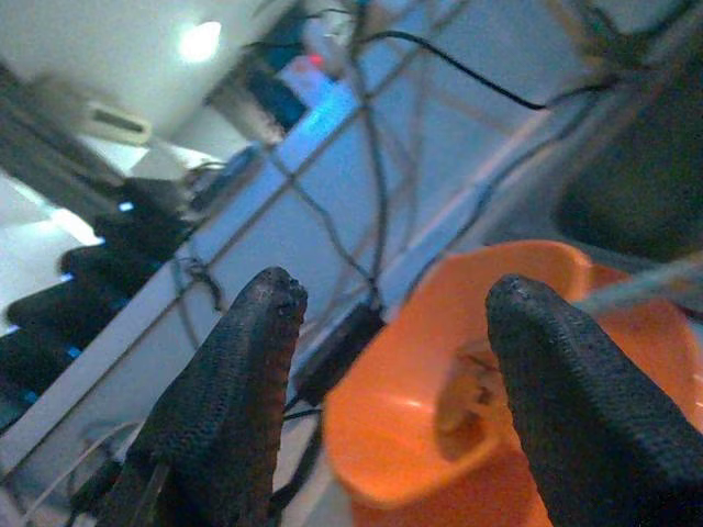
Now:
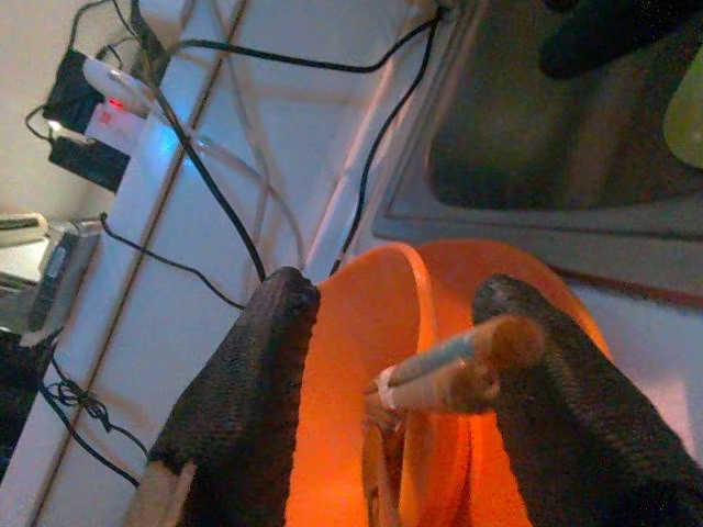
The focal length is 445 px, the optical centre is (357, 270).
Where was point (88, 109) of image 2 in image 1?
[287, 56]
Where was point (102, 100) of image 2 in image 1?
[302, 53]
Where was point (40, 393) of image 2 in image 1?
[169, 261]
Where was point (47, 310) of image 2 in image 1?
[213, 197]
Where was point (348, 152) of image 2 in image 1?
[482, 167]
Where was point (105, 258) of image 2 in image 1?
[265, 176]
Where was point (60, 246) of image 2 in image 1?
[241, 153]
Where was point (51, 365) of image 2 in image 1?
[186, 242]
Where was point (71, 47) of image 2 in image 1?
[300, 3]
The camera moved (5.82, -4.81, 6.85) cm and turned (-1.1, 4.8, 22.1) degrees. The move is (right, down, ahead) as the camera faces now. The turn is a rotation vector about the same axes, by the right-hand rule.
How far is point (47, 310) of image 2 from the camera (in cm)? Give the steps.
In image 1: (213, 197)
Lens distortion: small
With the camera's turn undone = (213, 197) rotated by (1.1, -4.8, -22.1) degrees = (152, 255)
Parallax in x = 152 − 47 = 105 px
Pixels from centre = 152 − 357 = -205 px
Depth = (focal length × move right − pixels from centre × move ahead) ÷ parallax = (445 × 5.82 − (-205) × 6.85) ÷ 105 = (2589.9 − (-1404.25)) ÷ 105 = 3994.15 ÷ 105 = 38.0 cm
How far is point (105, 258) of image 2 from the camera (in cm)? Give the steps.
In image 1: (265, 176)
Lens distortion: small
With the camera's turn undone = (265, 176) rotated by (1.1, -4.8, -22.1) degrees = (194, 215)
Parallax in x = 194 − 105 = 89 px
Pixels from centre = 194 − 357 = -163 px
Depth = (focal length × move right − pixels from centre × move ahead) ÷ parallax = (445 × 5.82 − (-163) × 6.85) ÷ 89 = (2589.9 − (-1116.55)) ÷ 89 = 3706.45 ÷ 89 = 41.6 cm
